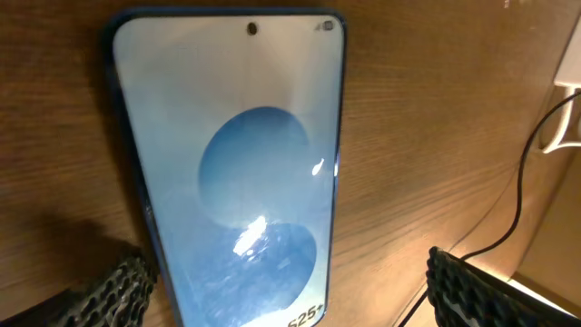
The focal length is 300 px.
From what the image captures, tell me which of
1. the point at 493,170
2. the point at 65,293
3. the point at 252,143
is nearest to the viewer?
the point at 65,293

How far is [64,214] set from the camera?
7.8 cm

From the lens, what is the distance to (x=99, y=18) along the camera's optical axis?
0.222 feet

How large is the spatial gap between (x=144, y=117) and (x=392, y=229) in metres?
0.178

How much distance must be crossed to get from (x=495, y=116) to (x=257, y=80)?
0.244 m

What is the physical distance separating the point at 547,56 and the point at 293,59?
313mm

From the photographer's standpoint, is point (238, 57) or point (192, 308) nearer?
point (238, 57)

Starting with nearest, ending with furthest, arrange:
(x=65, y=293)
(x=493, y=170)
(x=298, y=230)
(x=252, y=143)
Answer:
1. (x=65, y=293)
2. (x=252, y=143)
3. (x=298, y=230)
4. (x=493, y=170)

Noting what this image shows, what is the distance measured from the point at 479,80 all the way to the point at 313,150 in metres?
0.162

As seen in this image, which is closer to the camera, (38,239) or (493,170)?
(38,239)

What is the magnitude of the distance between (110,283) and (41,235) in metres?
0.022

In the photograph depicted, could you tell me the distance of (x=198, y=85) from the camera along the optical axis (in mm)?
81

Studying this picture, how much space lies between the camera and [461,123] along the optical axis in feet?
0.696

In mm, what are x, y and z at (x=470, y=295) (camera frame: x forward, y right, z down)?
(74, 46, 33)

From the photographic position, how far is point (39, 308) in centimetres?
6.0

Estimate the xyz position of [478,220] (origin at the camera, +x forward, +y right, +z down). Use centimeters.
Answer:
(33.8, 21.6, 6.5)

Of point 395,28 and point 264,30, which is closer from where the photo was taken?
point 264,30

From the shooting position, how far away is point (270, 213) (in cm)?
11.3

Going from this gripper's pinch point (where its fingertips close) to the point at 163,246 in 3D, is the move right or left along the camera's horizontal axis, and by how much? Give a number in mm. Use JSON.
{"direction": "left", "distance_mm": 39}

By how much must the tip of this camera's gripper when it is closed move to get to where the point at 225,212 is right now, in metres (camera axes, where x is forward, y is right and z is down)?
(0.006, -0.022, -0.017)

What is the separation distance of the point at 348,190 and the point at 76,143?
118 mm

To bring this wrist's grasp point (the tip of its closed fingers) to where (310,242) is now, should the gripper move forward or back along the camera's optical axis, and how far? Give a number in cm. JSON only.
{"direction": "forward", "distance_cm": 4.0}

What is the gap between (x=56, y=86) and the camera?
68mm

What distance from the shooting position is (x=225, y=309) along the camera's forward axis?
0.386 ft

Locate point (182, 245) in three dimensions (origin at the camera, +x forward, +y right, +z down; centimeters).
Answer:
(9.6, -3.5, 2.7)

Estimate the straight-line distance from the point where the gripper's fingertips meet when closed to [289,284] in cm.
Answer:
4.7

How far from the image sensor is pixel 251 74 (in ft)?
0.291
